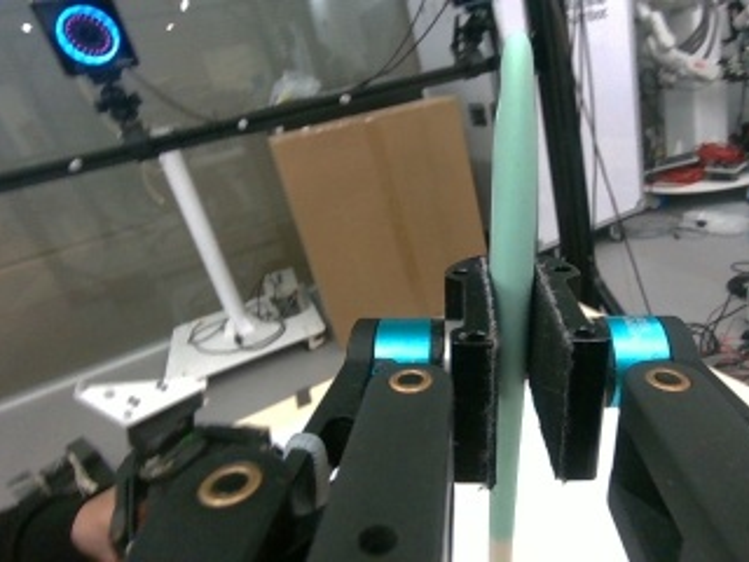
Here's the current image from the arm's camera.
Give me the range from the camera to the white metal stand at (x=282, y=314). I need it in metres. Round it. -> about 2.29m
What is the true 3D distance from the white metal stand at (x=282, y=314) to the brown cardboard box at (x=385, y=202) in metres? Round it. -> about 0.74m
